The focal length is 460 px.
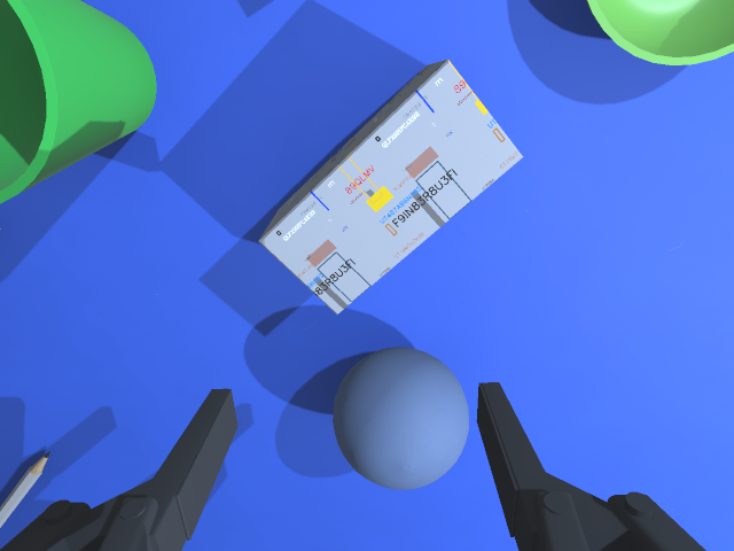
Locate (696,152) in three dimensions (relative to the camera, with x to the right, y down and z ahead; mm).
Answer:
(163, -61, 226)

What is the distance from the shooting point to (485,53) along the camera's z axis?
20.8cm

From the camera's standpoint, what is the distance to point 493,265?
0.812 ft

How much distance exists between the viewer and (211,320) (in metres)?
0.257

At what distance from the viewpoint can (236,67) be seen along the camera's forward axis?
0.682 feet

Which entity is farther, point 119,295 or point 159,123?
point 119,295

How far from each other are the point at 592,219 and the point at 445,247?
7.7cm

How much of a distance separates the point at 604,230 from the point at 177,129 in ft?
0.726

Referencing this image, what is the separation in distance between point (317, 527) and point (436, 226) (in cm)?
24.8

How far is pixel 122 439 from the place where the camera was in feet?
0.945

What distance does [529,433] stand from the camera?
0.292 m

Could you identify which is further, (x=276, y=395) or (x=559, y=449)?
(x=559, y=449)

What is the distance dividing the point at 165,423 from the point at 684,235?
0.316 metres

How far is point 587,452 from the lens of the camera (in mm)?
300

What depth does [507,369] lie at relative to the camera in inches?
10.76

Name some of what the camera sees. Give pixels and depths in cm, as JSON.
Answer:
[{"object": "pencil", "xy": [22, 488], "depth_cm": 29.2}, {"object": "box", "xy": [390, 187], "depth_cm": 17.6}, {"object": "cup", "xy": [79, 87], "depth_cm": 13.6}, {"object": "ball", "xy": [400, 418], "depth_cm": 20.7}]

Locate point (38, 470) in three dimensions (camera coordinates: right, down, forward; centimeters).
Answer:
(-20.6, 12.2, 28.8)

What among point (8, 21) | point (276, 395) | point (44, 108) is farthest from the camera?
point (276, 395)
